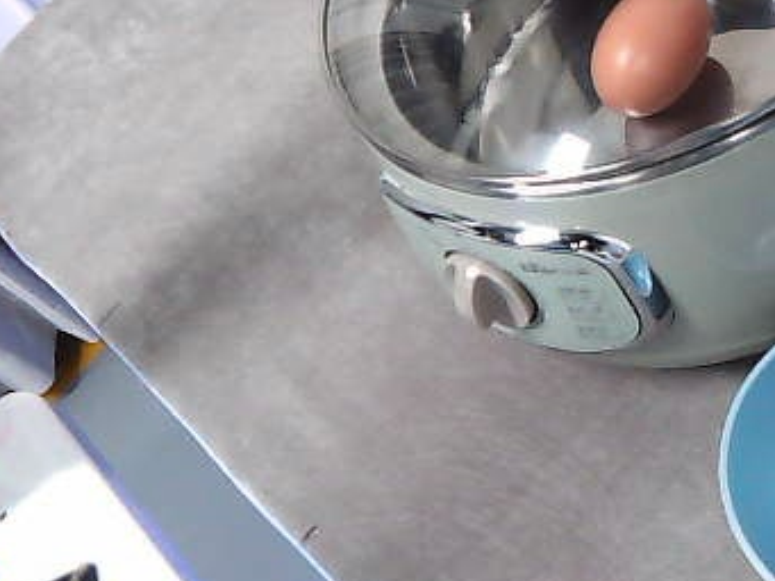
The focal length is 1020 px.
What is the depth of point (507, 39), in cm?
46.2
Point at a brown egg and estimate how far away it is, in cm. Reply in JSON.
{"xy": [651, 44], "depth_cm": 39.6}
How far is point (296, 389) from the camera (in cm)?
51.0
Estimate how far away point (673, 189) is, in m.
0.309
